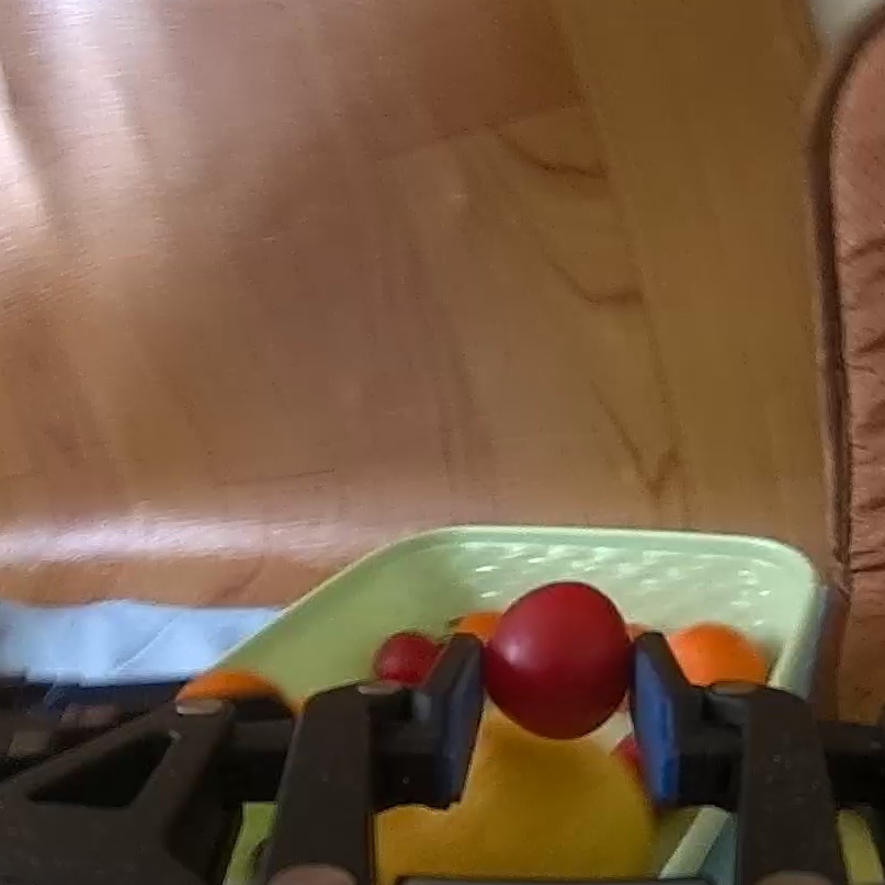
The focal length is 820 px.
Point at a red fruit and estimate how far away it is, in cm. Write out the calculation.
Location: (557, 658)
Edge pixels: (511, 717), (610, 602)
Apparent span = √((610 - 511)² + (717 - 602)²) = 152 px
Physical span ≈ 2.7 cm
Distance from the camera = focal length × physical span / apparent span = 820 × 2.7 / 152 = 14.6 cm
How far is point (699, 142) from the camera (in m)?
0.295
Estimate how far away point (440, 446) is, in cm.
39.9
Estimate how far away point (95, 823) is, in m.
0.060
